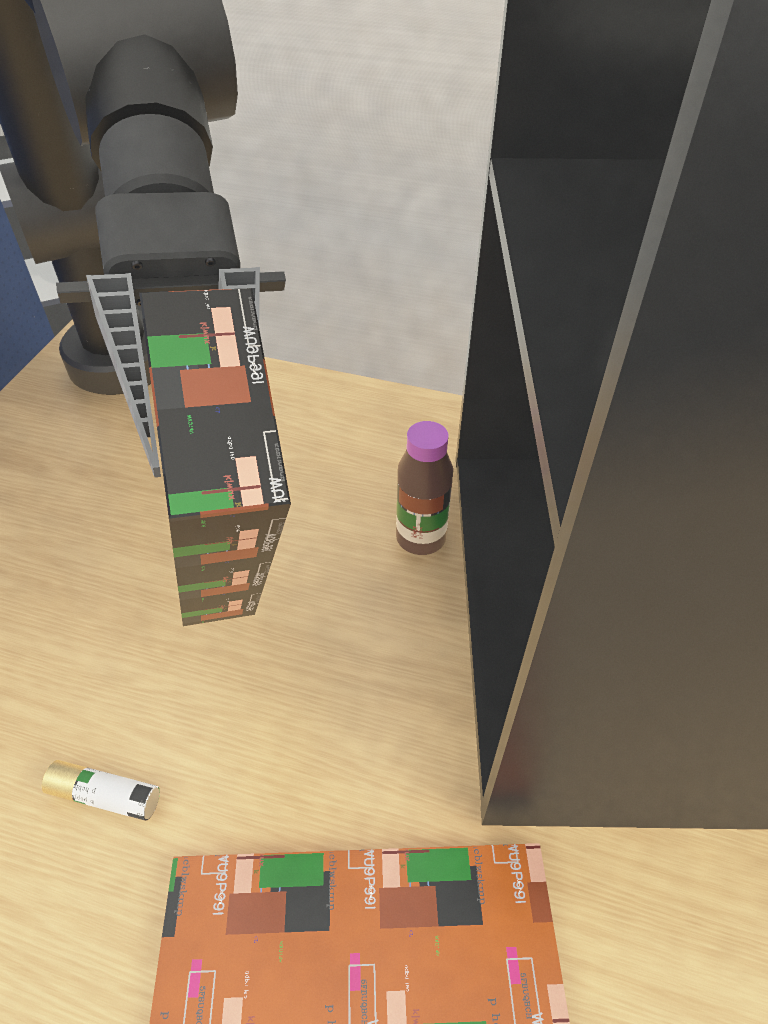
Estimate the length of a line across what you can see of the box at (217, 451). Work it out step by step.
Actual size ~ 3.9 cm
Opposite edges: (161, 459), (279, 444)
Size in pixels = sqrt((279 - 161)**2 + (459 - 444)**2) = 119 px
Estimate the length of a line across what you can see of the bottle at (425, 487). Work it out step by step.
Actual size ~ 4.1 cm
Opposite edges: (397, 487), (451, 488)
Size in pixels = sqrt((451 - 397)**2 + (488 - 487)**2) = 54 px
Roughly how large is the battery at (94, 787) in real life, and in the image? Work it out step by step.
Actual size ~ 7.3 cm
Opposite edges: (44, 774), (156, 804)
Size in pixels = sqrt((156 - 44)**2 + (804 - 774)**2) = 116 px
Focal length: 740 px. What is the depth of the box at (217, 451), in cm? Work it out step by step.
Depth = focal length * actual size / size in pixels = 740 * 3.9 / 119 = 24.3 cm
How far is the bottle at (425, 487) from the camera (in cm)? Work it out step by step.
Depth = focal length * actual size / size in pixels = 740 * 4.1 / 54 = 56.2 cm
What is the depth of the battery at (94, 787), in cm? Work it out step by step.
Depth = focal length * actual size / size in pixels = 740 * 7.3 / 116 = 46.6 cm
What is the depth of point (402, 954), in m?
0.41
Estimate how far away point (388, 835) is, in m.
0.46
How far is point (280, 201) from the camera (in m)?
1.00
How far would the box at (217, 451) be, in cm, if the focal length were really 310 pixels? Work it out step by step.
Depth = focal length * actual size / size in pixels = 310 * 3.9 / 119 = 10.2 cm
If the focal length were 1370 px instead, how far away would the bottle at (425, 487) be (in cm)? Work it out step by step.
Depth = focal length * actual size / size in pixels = 1370 * 4.1 / 54 = 104.0 cm
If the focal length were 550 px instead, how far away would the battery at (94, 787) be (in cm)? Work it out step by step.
Depth = focal length * actual size / size in pixels = 550 * 7.3 / 116 = 34.6 cm
